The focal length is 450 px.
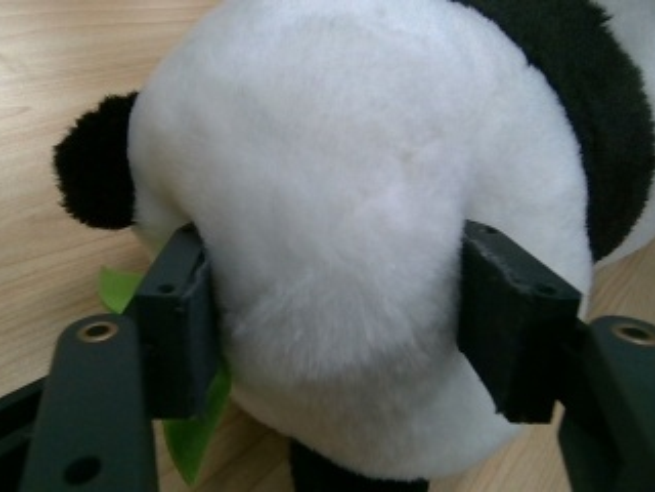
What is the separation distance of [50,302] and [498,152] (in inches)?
5.50

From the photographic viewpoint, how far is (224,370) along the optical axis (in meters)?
0.104

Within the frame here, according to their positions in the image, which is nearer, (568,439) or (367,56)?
(568,439)

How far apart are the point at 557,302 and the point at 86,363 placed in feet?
0.234

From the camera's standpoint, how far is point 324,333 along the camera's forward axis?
0.324 feet

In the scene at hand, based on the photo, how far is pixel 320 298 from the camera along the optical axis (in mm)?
97

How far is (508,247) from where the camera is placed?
91mm

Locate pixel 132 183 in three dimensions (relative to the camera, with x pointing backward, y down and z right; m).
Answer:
(-0.122, -0.018, -0.056)

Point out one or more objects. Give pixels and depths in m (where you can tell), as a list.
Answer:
- black-and-white plush panda toy [346,195]: 0.096 m
- small green paper tag [193,431]

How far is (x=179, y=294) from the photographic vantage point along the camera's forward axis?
0.070 m

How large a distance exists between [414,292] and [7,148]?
0.165m

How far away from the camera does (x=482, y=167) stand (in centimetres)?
11.4

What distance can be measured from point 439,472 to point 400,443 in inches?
0.64

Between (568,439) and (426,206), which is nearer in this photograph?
(568,439)

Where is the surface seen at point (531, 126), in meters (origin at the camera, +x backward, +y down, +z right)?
(-0.120, -0.031, 0.053)

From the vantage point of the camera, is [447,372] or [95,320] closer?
[95,320]

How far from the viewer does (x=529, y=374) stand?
0.254ft

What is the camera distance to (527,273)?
80 mm
